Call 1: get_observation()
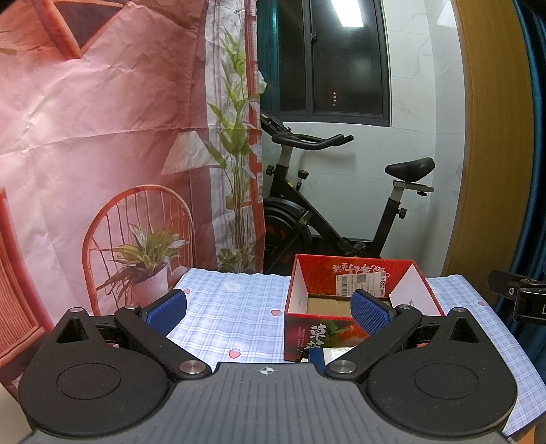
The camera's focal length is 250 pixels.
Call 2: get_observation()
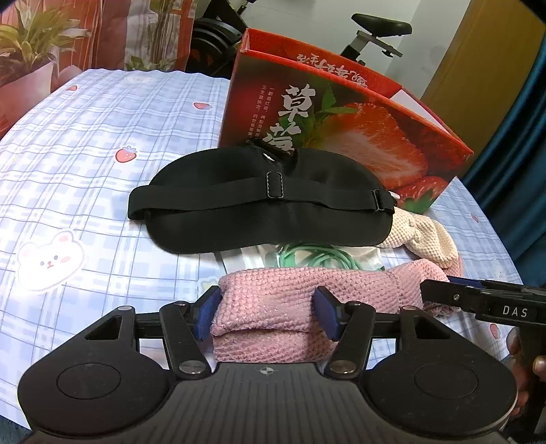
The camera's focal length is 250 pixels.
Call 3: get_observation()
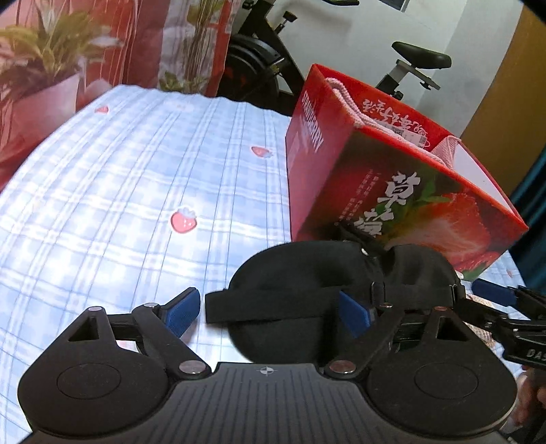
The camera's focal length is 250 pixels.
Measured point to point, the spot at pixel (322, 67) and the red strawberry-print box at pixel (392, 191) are 0.23 m apart.
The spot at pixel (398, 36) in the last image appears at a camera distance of 0.83 m.
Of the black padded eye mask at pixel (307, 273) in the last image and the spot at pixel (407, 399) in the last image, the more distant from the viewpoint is the black padded eye mask at pixel (307, 273) in the last image.
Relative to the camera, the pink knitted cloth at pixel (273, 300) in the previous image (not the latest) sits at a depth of 0.14 m.
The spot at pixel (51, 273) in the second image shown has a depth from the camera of 0.14 m.
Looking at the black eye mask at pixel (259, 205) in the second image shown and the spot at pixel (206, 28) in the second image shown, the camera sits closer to the black eye mask at pixel (259, 205) in the second image shown.
